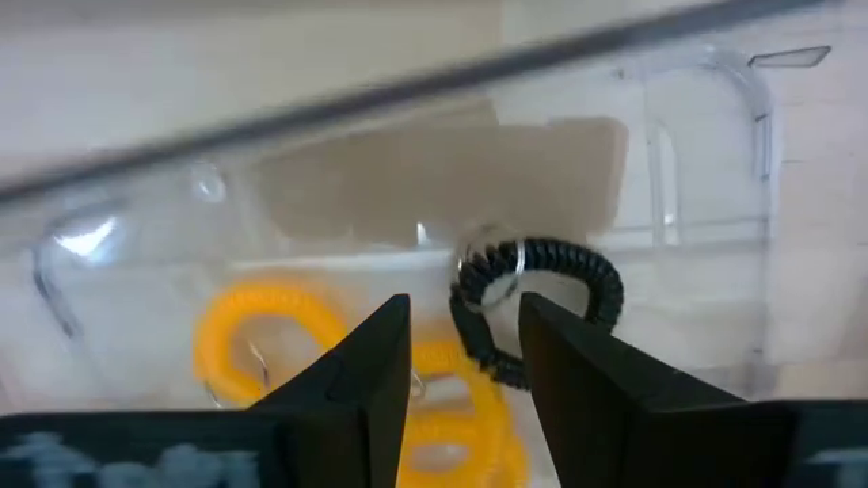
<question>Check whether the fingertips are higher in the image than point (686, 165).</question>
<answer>No.</answer>
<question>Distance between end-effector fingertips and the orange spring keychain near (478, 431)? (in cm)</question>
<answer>Straight-line range from the fingertips to the orange spring keychain near (478, 431): 7.1 centimeters.</answer>
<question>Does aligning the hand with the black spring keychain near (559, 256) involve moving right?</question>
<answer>Yes.</answer>
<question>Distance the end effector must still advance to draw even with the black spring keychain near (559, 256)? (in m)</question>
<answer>The black spring keychain near (559, 256) lies ahead of the gripper tips, along the gripper axis, by 0.029 meters.</answer>
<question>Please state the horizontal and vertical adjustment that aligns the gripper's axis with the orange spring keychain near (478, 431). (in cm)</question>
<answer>The sideways and vertical offset from the gripper's axis to the orange spring keychain near (478, 431) is 0.6 centimeters right and 6.4 centimeters down.</answer>
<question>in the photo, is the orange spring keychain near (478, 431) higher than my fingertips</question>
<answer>No.</answer>
